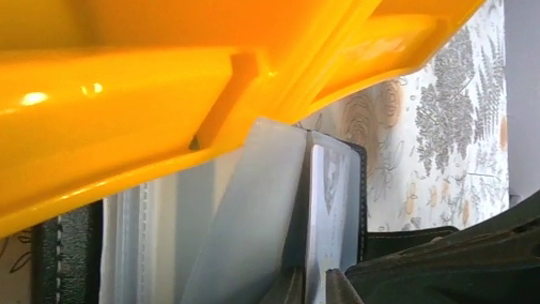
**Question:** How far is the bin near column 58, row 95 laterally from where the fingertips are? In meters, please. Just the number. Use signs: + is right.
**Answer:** -0.029

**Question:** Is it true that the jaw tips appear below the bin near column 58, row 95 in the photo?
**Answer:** yes

